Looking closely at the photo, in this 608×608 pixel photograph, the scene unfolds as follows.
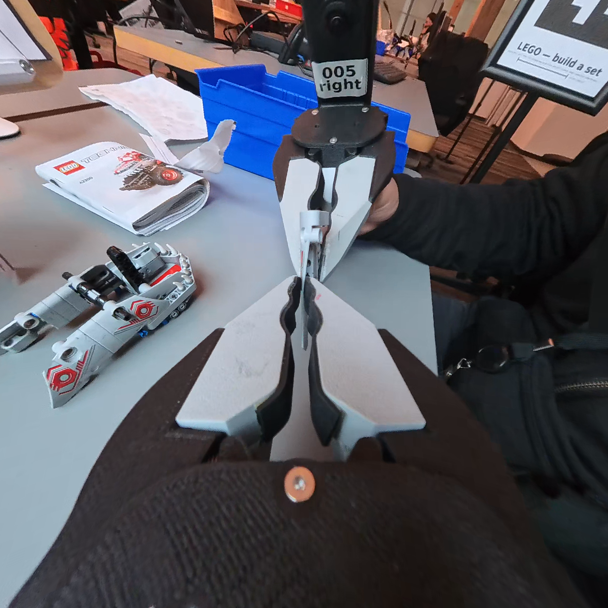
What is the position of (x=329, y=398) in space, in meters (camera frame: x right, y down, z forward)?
(0.007, 0.026, 0.070)

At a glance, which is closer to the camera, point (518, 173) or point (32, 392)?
point (32, 392)

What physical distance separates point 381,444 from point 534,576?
2.9 centimetres

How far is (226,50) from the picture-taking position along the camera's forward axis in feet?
2.208

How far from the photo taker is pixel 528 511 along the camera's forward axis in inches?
7.53

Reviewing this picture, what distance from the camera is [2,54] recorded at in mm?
268

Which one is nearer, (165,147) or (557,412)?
(557,412)

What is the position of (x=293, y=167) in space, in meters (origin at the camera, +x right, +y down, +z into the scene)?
(-0.008, -0.103, 0.195)

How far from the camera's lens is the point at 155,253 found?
0.661 feet

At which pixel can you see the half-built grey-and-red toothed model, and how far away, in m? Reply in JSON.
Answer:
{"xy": [110, 313], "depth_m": 0.156}

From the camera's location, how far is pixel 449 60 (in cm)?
227.0

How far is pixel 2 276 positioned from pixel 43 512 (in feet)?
0.570

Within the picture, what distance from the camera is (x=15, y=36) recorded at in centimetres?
28.1

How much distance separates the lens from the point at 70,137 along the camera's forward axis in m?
0.349

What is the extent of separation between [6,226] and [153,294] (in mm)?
173

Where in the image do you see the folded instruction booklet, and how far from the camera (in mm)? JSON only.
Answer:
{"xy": [127, 186], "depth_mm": 264}

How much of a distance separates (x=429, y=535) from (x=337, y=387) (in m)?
0.035

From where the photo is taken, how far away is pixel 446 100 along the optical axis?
2.406 meters

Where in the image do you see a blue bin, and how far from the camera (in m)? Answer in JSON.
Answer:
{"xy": [254, 105], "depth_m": 0.328}

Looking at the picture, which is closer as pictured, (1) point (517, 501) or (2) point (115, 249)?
(1) point (517, 501)
